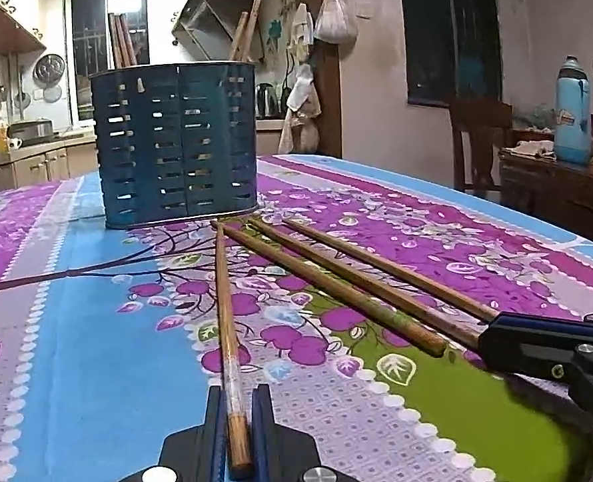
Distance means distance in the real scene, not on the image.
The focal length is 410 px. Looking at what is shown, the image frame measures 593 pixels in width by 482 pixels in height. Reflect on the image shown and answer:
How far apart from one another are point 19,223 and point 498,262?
0.467m

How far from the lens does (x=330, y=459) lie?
0.108 metres

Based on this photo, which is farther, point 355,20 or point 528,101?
point 528,101

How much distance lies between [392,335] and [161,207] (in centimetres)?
24.2

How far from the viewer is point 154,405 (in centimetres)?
12.8

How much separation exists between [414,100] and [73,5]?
3.057 metres

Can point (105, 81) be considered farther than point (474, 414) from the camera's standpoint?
Yes

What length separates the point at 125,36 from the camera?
0.354 meters

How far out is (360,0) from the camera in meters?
1.552

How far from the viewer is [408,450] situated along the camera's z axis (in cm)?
11.2

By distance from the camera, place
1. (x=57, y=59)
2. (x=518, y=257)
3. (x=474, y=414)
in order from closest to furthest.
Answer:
(x=474, y=414)
(x=518, y=257)
(x=57, y=59)

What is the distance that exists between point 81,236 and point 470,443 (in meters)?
0.325

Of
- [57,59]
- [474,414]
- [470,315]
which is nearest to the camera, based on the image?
[474,414]

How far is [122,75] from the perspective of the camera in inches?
11.72

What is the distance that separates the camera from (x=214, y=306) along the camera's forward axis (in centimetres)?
20.2

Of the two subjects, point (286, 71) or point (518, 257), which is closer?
point (518, 257)

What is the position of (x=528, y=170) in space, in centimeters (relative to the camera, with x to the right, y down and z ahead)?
(64.7, -21.0, 99.8)

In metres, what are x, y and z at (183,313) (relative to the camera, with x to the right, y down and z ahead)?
(-0.055, 0.035, 0.194)

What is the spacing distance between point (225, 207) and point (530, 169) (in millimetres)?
966

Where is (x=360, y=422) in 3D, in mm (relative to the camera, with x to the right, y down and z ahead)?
(22, 58, 124)

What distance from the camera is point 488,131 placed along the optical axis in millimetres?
1934

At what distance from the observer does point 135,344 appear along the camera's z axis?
16.5 centimetres
